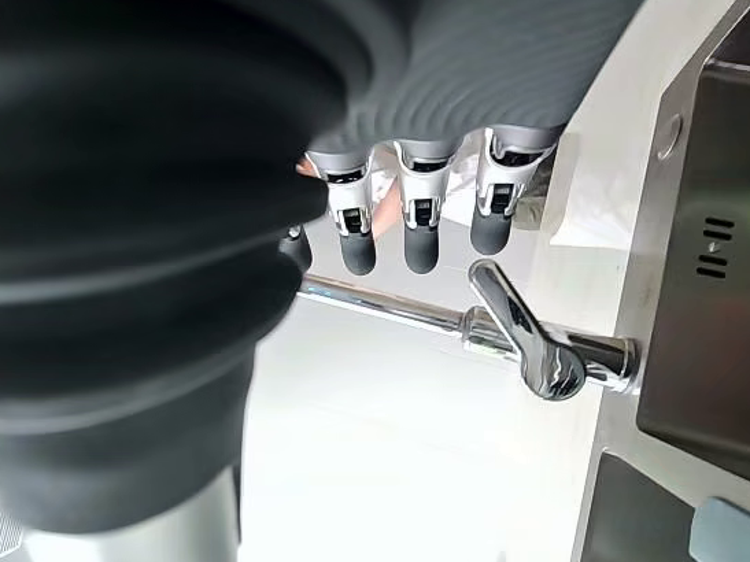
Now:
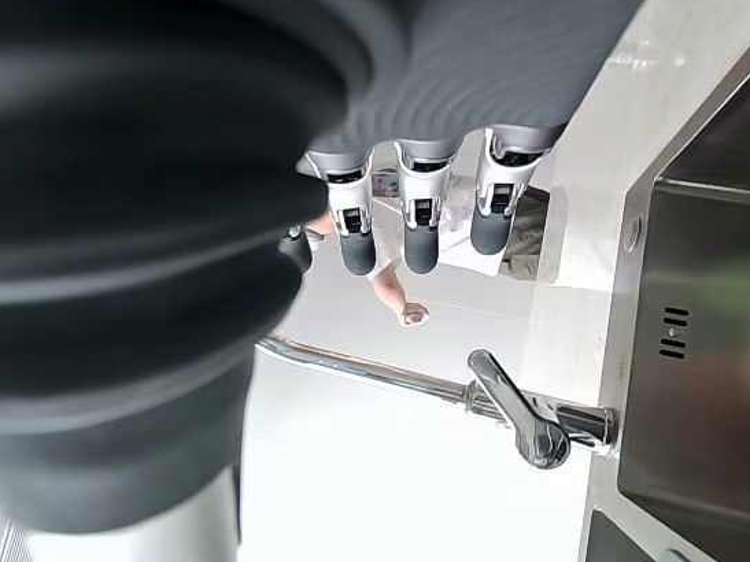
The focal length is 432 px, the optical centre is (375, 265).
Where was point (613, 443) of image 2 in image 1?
[632, 376]
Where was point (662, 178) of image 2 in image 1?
[714, 61]
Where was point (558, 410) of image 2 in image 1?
[569, 338]
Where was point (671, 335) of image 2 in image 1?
[711, 250]
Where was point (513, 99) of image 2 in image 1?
on the gripper
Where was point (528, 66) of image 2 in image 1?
on the gripper
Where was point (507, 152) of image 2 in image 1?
on the gripper
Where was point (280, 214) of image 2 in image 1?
on the gripper
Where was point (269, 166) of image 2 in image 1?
on the gripper
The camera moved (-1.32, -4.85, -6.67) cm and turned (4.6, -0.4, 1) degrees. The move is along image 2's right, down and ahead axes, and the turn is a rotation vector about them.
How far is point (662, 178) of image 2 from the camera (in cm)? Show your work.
Match in image 1: (714, 61)
Lens distortion: small
With the camera's turn undone = (714, 61) rotated by (-4.6, 0.4, -1) degrees = (704, 95)
Disparity in y = 95 − 178 = -83 px
Pixels from centre = 95 − 265 = -170 px
Depth = (focal length × move down − pixels from centre × move ahead) / disparity = (432 × (-4.85) − (-170) × (-6.67)) / (-83) = (-2095.2 − 1133.9) / (-83) = -3229.1 / (-83) = 38.9 cm
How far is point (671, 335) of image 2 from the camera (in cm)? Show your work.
Match in image 1: (711, 250)
Lens distortion: small
With the camera's turn undone = (711, 250) rotated by (-4.6, 0.4, -1) degrees = (716, 279)
Disparity in y = 279 − 335 = -56 px
Pixels from centre = 279 − 265 = 14 px
Depth = (focal length × move down − pixels from centre × move ahead) / disparity = (432 × (-4.85) − 14 × (-6.67)) / (-56) = (-2095.2 − (-93.38)) / (-56) = -2001.82 / (-56) = 35.7 cm
